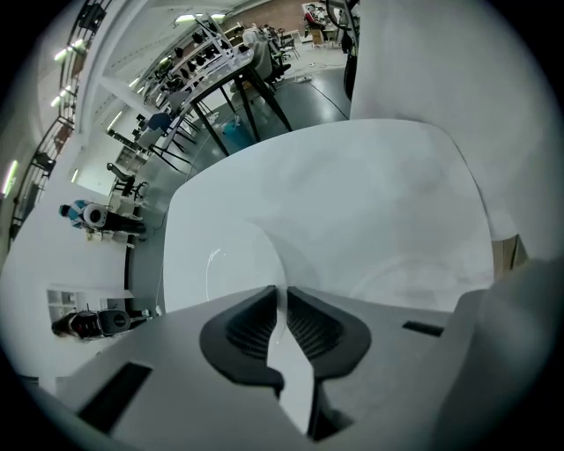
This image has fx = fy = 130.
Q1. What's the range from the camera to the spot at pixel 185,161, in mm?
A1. Depth: 1875 mm.

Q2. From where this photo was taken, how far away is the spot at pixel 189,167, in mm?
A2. It's about 1818 mm away.

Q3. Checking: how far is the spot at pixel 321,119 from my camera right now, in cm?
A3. About 117.3 cm from the camera.

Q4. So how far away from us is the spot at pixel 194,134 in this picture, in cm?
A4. Roughly 215.5 cm from the viewpoint.

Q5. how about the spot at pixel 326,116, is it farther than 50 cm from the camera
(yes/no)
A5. yes

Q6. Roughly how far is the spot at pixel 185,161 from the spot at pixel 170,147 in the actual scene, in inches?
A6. About 56.4 in, straight-line.

